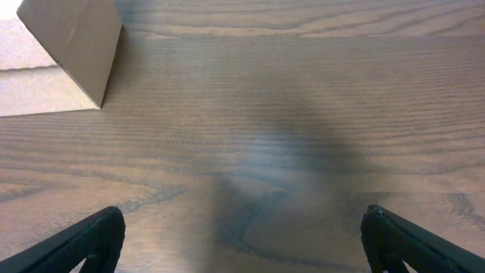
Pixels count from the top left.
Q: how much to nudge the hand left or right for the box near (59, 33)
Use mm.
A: Around 138 millimetres to the left.
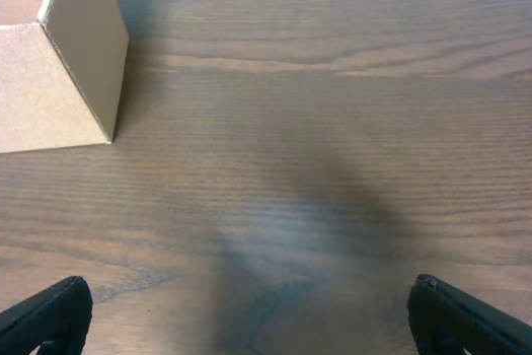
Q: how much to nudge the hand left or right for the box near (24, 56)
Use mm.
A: Around 123 millimetres to the left.
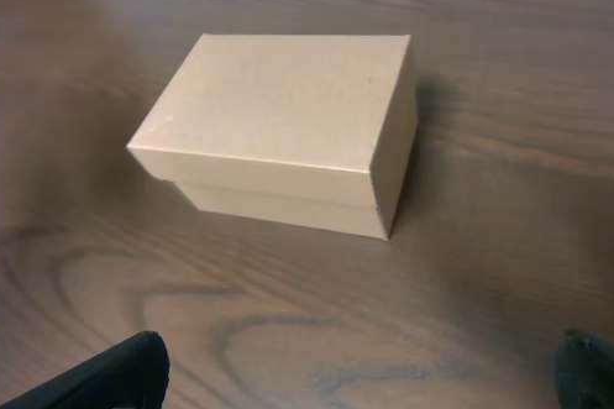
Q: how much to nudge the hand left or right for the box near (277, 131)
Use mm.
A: Around 57 millimetres to the left.
